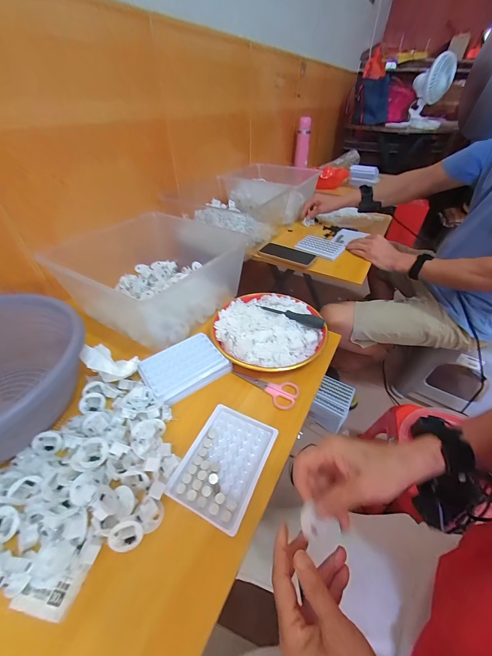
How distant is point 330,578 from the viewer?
0.242 meters

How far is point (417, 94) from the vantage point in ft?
4.949

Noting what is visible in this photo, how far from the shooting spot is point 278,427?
376 millimetres

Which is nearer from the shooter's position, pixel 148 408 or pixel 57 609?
pixel 57 609

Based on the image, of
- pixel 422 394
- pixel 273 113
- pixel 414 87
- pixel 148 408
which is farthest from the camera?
pixel 414 87

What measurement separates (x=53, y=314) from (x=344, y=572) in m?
0.517

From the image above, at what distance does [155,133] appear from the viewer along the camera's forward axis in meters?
0.726

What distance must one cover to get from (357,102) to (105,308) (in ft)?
5.959

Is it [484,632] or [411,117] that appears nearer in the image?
[484,632]

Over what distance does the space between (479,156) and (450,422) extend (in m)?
0.729

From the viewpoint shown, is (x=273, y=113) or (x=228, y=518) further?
(x=273, y=113)

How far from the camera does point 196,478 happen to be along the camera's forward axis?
31.6 cm

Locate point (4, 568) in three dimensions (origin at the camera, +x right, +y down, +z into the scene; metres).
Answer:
(-0.229, 0.228, 0.251)

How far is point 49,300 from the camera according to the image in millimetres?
421

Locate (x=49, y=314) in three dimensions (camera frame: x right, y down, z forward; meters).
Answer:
(-0.320, -0.022, 0.429)

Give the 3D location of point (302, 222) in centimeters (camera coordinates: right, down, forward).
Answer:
(21.1, -39.3, 96.1)

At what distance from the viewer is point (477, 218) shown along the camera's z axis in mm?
671

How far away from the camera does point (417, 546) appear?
320mm

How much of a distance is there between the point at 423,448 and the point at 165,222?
0.704 meters

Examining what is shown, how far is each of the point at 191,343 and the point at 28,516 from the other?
0.943 ft

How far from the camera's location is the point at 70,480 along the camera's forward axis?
307 mm

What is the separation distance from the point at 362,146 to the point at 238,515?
248.8cm

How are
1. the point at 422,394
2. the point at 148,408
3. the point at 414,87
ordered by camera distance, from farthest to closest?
1. the point at 414,87
2. the point at 422,394
3. the point at 148,408
